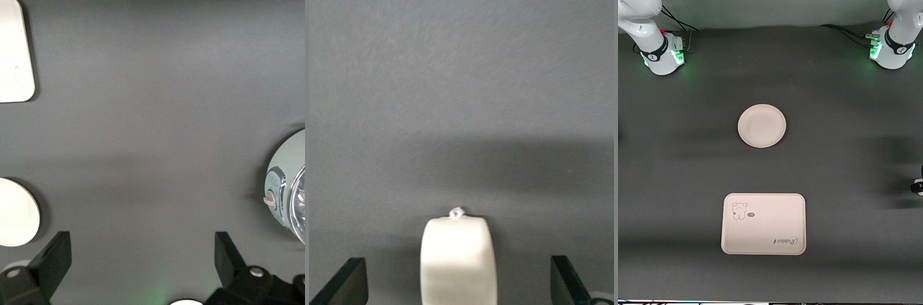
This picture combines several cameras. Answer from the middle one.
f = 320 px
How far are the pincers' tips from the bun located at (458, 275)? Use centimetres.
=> Around 1.1 centimetres to the bun located at (458, 275).
